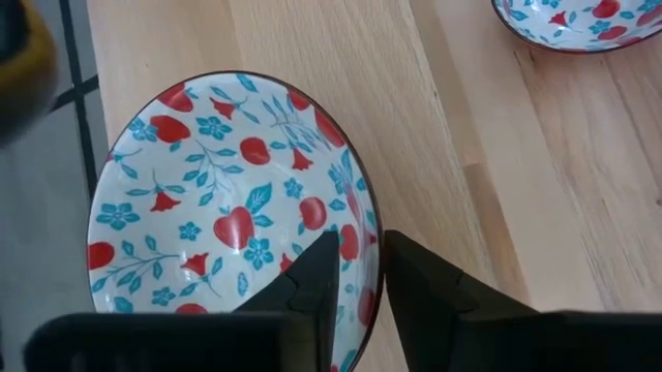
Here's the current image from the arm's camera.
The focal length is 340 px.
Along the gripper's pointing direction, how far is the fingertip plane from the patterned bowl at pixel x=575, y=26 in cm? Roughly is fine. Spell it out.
Seventeen centimetres
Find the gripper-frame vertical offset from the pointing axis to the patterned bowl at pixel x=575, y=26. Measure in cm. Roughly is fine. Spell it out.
Eight centimetres up
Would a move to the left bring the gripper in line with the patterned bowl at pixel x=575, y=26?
No
